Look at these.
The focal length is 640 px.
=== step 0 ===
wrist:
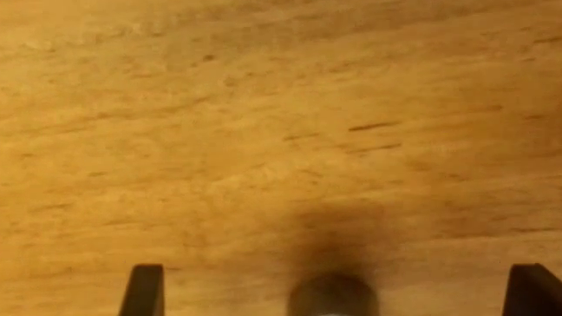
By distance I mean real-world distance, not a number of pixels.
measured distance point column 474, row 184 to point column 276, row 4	72 mm
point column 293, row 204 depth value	183 mm
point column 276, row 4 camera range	170 mm
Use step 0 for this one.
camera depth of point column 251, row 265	188 mm
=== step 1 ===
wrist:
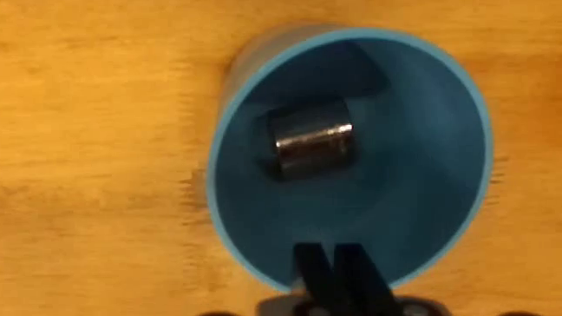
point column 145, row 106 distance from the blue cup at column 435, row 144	107 mm
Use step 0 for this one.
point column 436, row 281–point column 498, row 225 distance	23 mm
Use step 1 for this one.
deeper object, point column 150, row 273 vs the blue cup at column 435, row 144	point column 150, row 273
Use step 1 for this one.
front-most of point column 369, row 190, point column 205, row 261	point column 369, row 190
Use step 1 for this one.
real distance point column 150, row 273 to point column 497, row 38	167 mm
